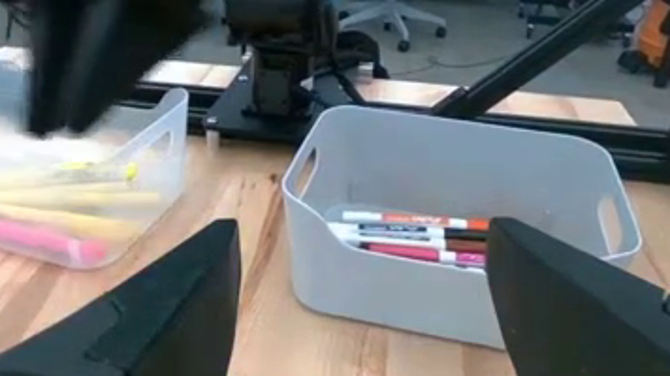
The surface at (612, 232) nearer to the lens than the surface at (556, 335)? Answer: No.
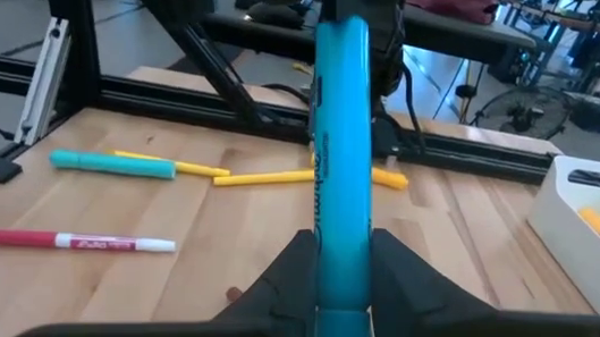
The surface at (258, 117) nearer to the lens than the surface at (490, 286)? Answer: No.
